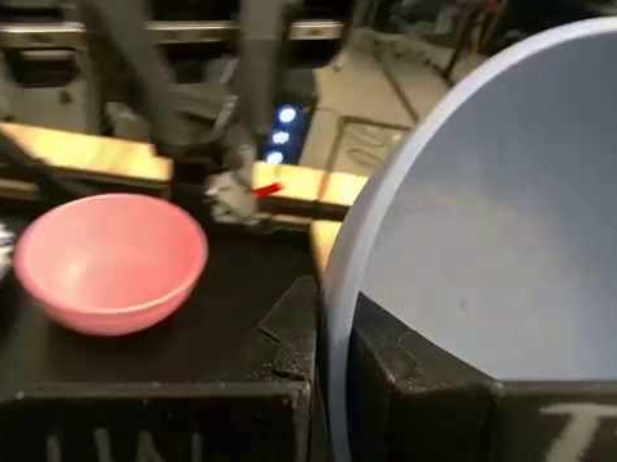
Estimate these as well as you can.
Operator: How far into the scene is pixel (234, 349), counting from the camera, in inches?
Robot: 15.1 inches
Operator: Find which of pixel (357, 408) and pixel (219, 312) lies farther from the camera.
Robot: Pixel (219, 312)
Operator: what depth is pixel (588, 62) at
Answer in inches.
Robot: 4.3 inches
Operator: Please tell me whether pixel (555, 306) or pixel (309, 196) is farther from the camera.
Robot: Pixel (309, 196)
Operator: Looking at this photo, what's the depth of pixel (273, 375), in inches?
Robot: 2.4 inches
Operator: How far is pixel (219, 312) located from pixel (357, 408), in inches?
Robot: 13.7 inches
